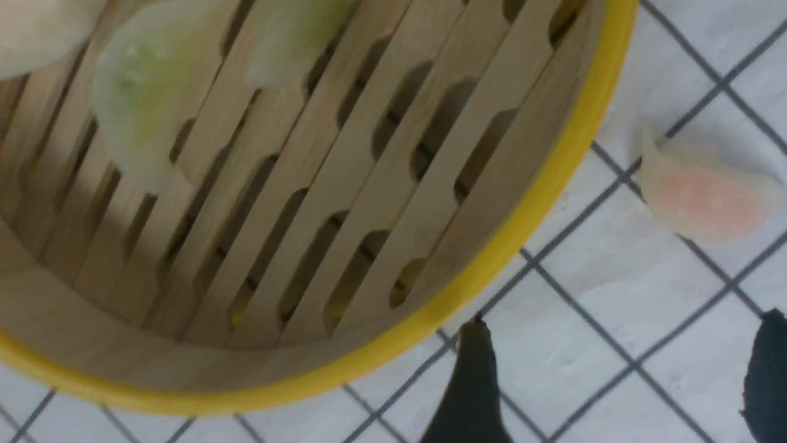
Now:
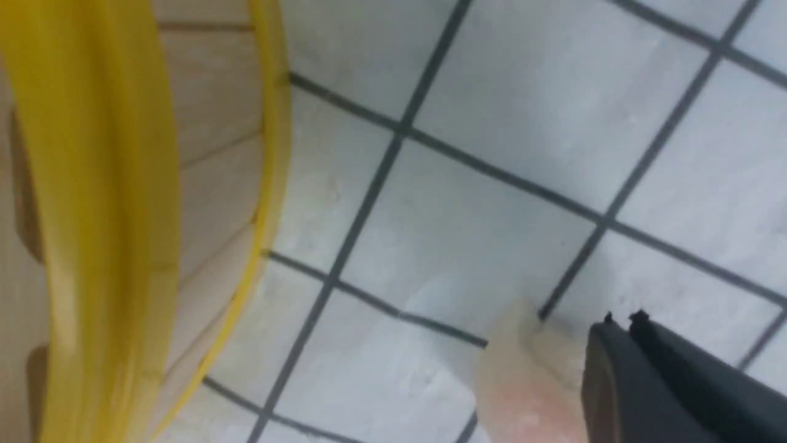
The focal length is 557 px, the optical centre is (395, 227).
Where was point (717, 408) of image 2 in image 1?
on the gripper
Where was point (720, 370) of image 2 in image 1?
on the gripper
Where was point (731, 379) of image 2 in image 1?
on the gripper
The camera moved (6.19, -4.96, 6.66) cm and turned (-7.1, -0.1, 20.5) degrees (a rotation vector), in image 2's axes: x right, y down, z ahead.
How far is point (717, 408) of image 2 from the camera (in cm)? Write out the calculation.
Match in image 1: it moves with the camera, so can't triangulate
Depth by eye ≈ 9.2 cm
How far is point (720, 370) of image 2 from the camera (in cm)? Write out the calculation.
Match in image 1: it moves with the camera, so can't triangulate
Depth by eye ≈ 9.9 cm
